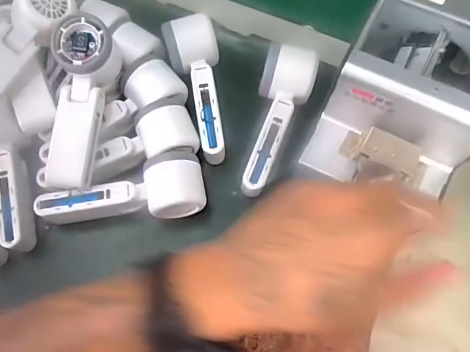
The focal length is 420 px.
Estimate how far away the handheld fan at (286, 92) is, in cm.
43.4
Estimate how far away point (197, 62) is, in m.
0.423
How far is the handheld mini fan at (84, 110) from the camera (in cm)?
42.3
